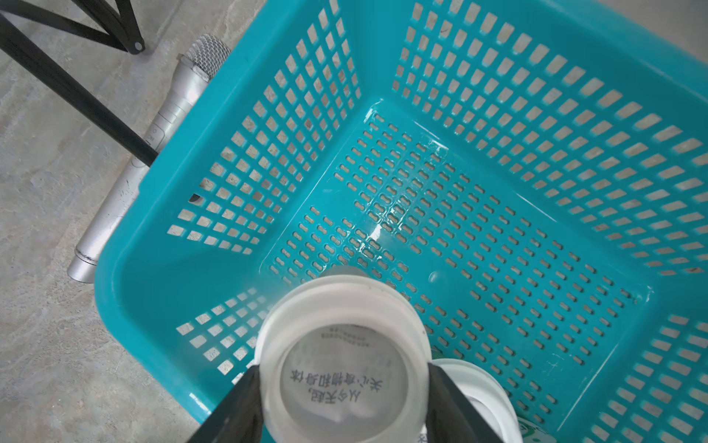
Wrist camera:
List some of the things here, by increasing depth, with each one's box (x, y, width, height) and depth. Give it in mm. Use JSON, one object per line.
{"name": "teal plastic basket", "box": [96, 0, 612, 443], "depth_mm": 195}
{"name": "silver microphone", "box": [67, 34, 163, 249], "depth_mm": 219}

